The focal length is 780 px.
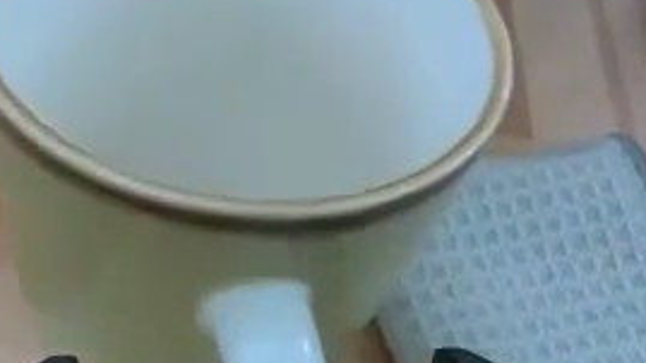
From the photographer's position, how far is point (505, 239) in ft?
0.818

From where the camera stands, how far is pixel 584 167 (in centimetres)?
26.4

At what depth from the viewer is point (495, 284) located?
0.792 ft

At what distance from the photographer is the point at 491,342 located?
228mm

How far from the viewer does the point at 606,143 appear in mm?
277

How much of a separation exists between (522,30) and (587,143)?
0.104m

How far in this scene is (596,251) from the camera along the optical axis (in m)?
0.255

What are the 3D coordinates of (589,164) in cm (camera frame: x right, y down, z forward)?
(8.2, -0.4, 26.5)

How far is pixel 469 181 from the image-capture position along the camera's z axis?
25.1 centimetres

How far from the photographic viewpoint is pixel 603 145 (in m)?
0.275

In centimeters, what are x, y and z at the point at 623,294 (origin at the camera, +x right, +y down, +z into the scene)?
(8.8, 3.5, 25.0)

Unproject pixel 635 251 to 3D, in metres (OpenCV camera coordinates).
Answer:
(0.094, 0.022, 0.258)

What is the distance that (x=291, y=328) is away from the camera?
0.114 meters
